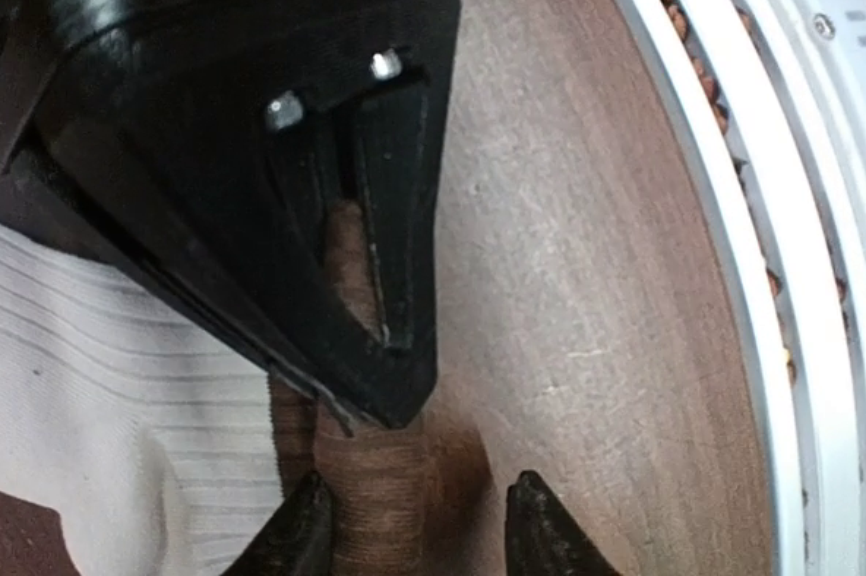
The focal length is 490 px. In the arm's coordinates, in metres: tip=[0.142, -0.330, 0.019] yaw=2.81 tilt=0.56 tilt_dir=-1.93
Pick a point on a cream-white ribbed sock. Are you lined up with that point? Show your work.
Cream-white ribbed sock: at (87, 404)
Where the gripper would land: (421, 494)
Offset right in the image ≈ -0.086 m
Offset up in the image ≈ 0.012 m
Image right, in the arm's axes = (cos(yaw), sin(yaw)) = (cos(2.81), sin(2.81)) = (-0.946, 0.326)
Image up, in the arm's axes = (-sin(yaw), cos(yaw)) = (-0.326, -0.946)
Move = offset right * image right + offset up * image up = -0.086 * (-0.946, 0.326) + 0.012 * (-0.326, -0.946) = (0.077, -0.039) m
New position = tip + move = (0.142, -0.330) + (0.077, -0.039) = (0.219, -0.369) m
Length of the move = sqrt(0.077^2 + (-0.039)^2) = 0.086 m
Lined up (within 0.02 m)? 0.086 >= 0.02, so no
